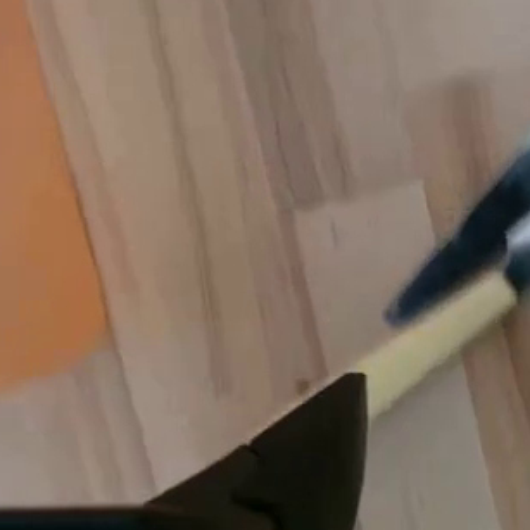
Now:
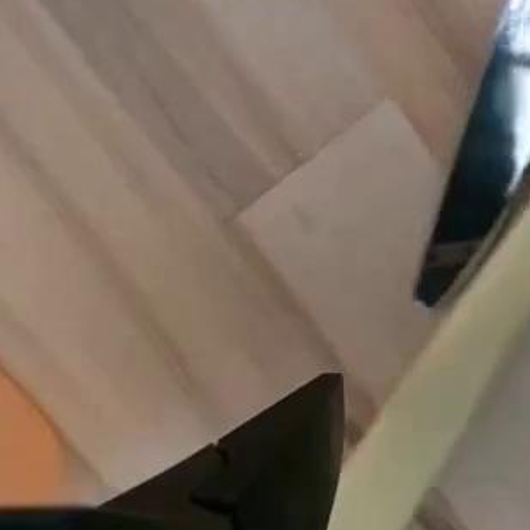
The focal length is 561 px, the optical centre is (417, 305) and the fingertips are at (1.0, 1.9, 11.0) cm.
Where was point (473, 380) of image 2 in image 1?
[396, 386]
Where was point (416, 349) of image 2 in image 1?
[367, 351]
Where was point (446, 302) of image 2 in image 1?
[400, 328]
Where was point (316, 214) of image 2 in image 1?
[344, 238]
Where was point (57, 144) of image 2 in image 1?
[201, 124]
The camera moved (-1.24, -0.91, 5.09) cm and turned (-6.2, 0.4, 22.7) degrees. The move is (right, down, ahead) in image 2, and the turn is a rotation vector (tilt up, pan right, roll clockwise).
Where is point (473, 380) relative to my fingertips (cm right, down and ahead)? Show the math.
Match in image 1: (396, 386)
Lens distortion: small
Without the rotation = (396, 386) rotated by (6.2, -0.4, -22.7) degrees = (413, 329)
Parallax in x = 413 − 473 = -60 px
Pixels from centre = 413 − 417 = -4 px
Depth = (focal length × move right − pixels from centre × move ahead) ÷ parallax = (561 × (-1.24) − (-4) × 5.09) ÷ (-60) = (-695.64 − (-20.36)) ÷ (-60) = -675.28 ÷ (-60) = 11.3 cm
Right of the camera = (x − centre x) × depth ÷ focal length = (473 − 417) × 11.3 ÷ 561 = 1.1 cm
Down from the camera = (y − centre y) × depth ÷ focal length = (380 − 305) × 11.3 ÷ 561 = 1.5 cm
Offset = (right, down, depth) − fingertips = (1.1, 1.5, 11.3) − (1.0, 1.9, 11.0) = (0.1, -0.4, 0.3) cm
Between the fingers? yes
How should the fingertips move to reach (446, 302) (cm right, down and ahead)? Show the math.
Match in image 1: (400, 328)
Lens distortion: small
Without the rotation = (400, 328) rotated by (6.2, -0.4, -22.7) degrees = (394, 274)
Parallax in x = 394 − 446 = -52 px
Pixels from centre = 394 − 417 = -23 px
Depth = (focal length × move right − pixels from centre × move ahead) ÷ parallax = (561 × (-1.24) − (-23) × 5.09) ÷ (-52) = (-695.64 − (-117.07)) ÷ (-52) = -578.57 ÷ (-52) = 11.1 cm
Right of the camera = (x − centre x) × depth ÷ focal length = (446 − 417) × 11.1 ÷ 561 = 0.6 cm
Down from the camera = (y − centre y) × depth ÷ focal length = (302 − 305) × 11.1 ÷ 561 = -0.1 cm
Offset = (right, down, depth) − fingertips = (0.6, -0.1, 11.1) − (1.0, 1.9, 11.0) = (-0.4, -2.0, 0.1) cm
Between the fingers? maybe
